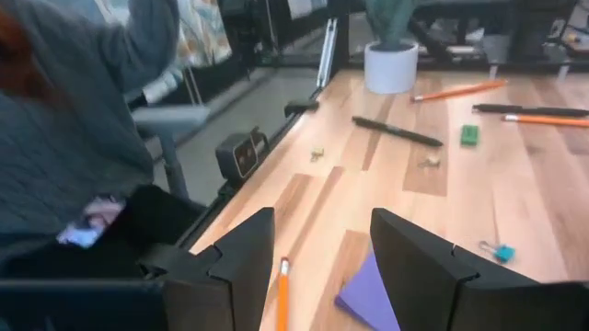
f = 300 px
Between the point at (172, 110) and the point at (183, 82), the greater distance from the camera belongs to the point at (183, 82).
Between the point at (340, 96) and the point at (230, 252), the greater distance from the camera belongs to the point at (340, 96).
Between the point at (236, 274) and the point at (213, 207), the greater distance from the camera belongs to the point at (213, 207).
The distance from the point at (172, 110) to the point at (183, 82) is 1784 mm.
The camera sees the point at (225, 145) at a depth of 356 mm.
